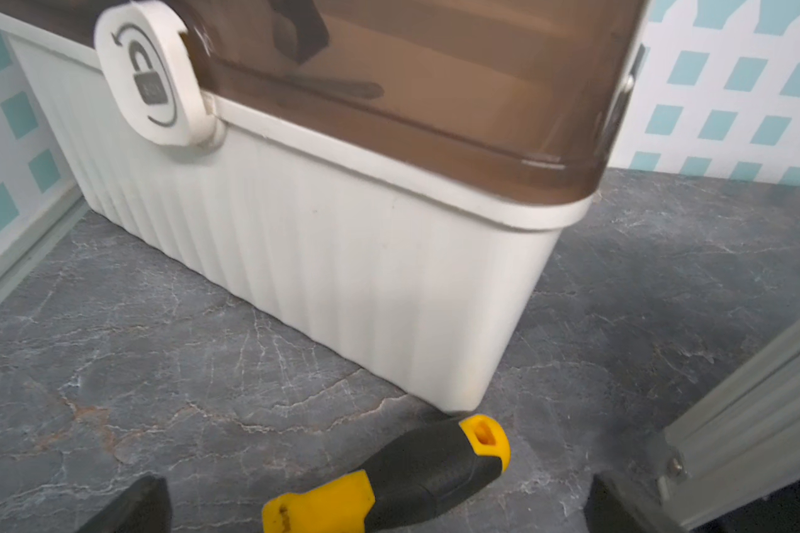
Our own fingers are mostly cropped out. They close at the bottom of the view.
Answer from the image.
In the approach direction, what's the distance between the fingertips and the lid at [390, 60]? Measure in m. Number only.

0.083

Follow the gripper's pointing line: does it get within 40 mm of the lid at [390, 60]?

no

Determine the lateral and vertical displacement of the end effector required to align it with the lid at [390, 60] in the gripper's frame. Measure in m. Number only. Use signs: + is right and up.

0.004, 0.081

